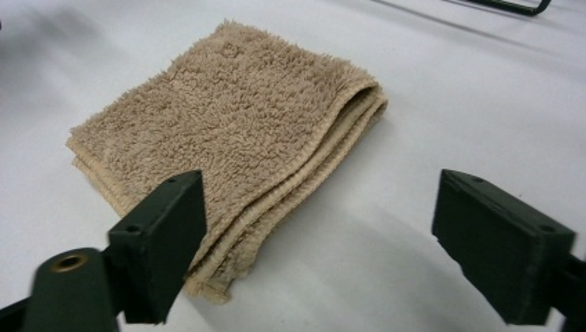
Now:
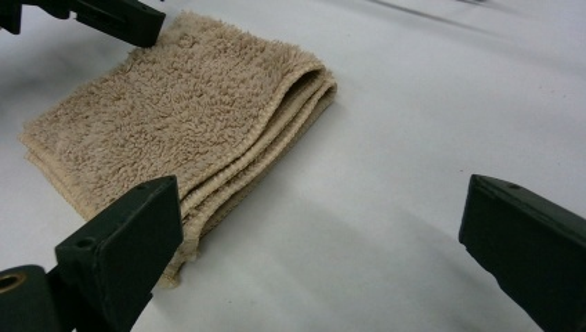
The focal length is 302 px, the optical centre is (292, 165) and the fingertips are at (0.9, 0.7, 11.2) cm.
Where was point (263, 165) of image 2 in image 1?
[317, 183]
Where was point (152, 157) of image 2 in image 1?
[202, 169]
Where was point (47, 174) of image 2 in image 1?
[95, 182]
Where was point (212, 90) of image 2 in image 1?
[260, 102]
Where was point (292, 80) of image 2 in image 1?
[348, 97]
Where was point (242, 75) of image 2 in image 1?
[291, 88]
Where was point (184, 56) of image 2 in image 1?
[229, 66]
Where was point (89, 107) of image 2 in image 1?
[135, 115]
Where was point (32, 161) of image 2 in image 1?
[79, 167]
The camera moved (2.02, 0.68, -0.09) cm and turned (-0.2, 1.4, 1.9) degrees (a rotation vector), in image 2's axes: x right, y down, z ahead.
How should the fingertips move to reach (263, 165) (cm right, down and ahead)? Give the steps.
In image 1: (317, 183)
Lens distortion: small
Corrected for the turn = (317, 183) rotated by (0.2, -1.4, -1.9) degrees = (310, 181)
Parallax in x = 310 - 263 = 47 px
Pixels from centre = 310 - 292 = 18 px
Depth = (focal length · move right - pixels from centre · move ahead) / parallax = (302 · 2.02 - 18 · (-0.09)) / 47 = (610.04 - (-1.62)) / 47 = 611.66 / 47 = 13.0 cm
Right of the camera = (x - centre x) · depth / focal length = (263 - 292) · 13.0 / 302 = -1.2 cm
Down from the camera = (y - centre y) · depth / focal length = (165 - 165) · 13.0 / 302 = 0.0 cm
Offset = (right, down, depth) - fingertips = (-1.2, 0.0, 13.0) - (0.9, 0.7, 11.2) = (-2.1, -0.7, 1.8) cm
Between the fingers? no
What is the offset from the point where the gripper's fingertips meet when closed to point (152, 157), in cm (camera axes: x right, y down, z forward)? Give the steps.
In image 1: (202, 169)
Lens distortion: small
Corrected for the turn = (202, 169) rotated by (0.2, -1.4, -1.9) degrees = (194, 171)
Parallax in x = 194 - 152 = 42 px
Pixels from centre = 194 - 292 = -98 px
Depth = (focal length · move right - pixels from centre · move ahead) / parallax = (302 · 2.02 - (-98) · (-0.09)) / 42 = (610.04 - 8.82) / 42 = 601.22 / 42 = 14.3 cm
Right of the camera = (x - centre x) · depth / focal length = (152 - 292) · 14.3 / 302 = -6.6 cm
Down from the camera = (y - centre y) · depth / focal length = (157 - 165) · 14.3 / 302 = -0.4 cm
Offset = (right, down, depth) - fingertips = (-6.6, -0.4, 14.3) - (0.9, 0.7, 11.2) = (-7.5, -1.1, 3.1) cm
Between the fingers? no
